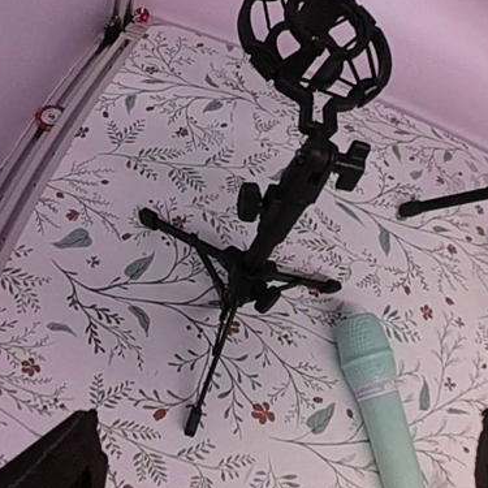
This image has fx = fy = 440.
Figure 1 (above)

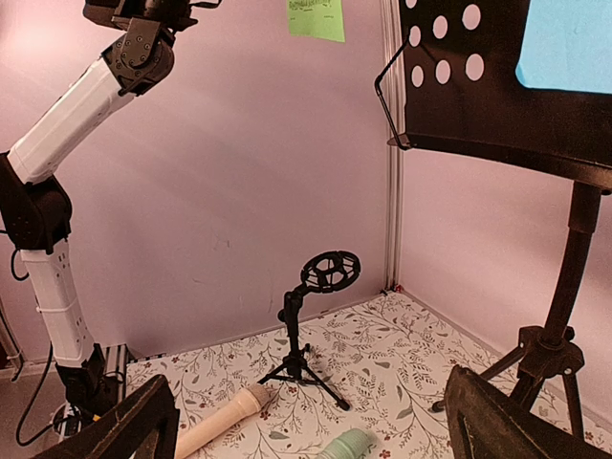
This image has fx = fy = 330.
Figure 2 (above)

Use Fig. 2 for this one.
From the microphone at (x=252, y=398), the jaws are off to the right as seen in the photo.
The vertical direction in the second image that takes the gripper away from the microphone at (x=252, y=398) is up.
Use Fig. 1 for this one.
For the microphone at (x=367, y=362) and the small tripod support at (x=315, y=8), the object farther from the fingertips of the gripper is the microphone.
